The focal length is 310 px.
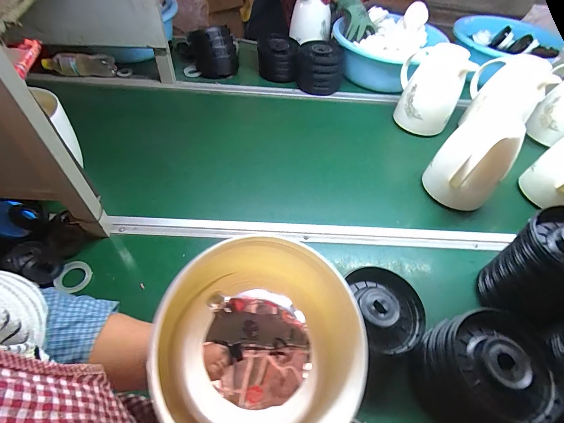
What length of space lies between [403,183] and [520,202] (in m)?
0.289

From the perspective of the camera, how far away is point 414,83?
0.793 metres

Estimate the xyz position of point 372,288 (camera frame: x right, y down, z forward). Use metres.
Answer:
(0.150, 0.128, 0.519)

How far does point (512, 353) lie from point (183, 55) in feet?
3.238

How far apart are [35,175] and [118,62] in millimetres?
445

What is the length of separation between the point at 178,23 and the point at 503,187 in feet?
3.690

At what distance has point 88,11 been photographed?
642mm

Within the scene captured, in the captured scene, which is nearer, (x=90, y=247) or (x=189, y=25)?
(x=90, y=247)

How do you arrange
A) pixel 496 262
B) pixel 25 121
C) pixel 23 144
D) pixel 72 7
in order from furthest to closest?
1. pixel 72 7
2. pixel 496 262
3. pixel 23 144
4. pixel 25 121

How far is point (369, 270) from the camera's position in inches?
20.53

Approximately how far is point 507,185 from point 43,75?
1.220 m

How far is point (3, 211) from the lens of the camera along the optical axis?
556 millimetres

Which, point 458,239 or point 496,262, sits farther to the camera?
point 458,239

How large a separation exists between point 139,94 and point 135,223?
0.380 metres

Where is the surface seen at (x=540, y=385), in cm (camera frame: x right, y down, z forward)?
(34.2, 23.1, 41.7)

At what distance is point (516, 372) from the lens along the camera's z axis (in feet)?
1.319

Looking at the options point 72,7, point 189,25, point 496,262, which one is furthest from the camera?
point 189,25

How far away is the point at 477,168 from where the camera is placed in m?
0.600

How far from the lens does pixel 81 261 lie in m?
0.557

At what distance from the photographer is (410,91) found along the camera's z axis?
2.649ft

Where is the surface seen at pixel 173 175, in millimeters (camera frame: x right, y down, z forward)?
(-290, -97, 818)

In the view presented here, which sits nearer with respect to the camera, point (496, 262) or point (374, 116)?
point (496, 262)

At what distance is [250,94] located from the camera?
856 mm
